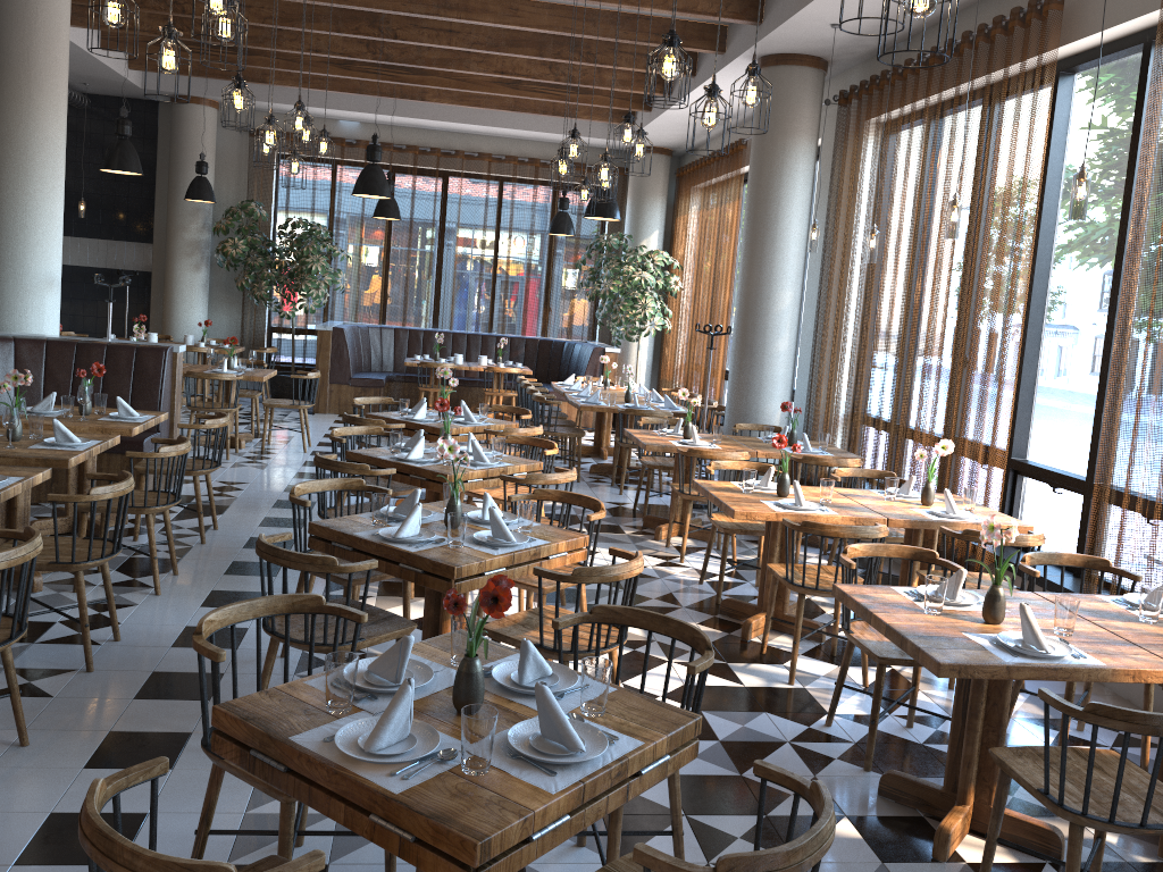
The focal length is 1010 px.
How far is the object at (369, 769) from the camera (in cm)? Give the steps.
Edge pixels: (305, 731), (444, 771)
True size: about 32.3 cm
Size in pixels = sqrt((444 - 305)^2 + (771 - 731)^2) = 145 px
Distance = focal length * true size / size in pixels = 1010 * 32.3 / 145 = 225.0 cm
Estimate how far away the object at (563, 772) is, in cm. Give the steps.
Edge pixels: (491, 762), (641, 742)
True size: about 34.7 cm
Size in pixels = sqrt((641 - 491)^2 + (762 - 742)^2) = 151 px
Distance = focal length * true size / size in pixels = 1010 * 34.7 / 151 = 232.1 cm
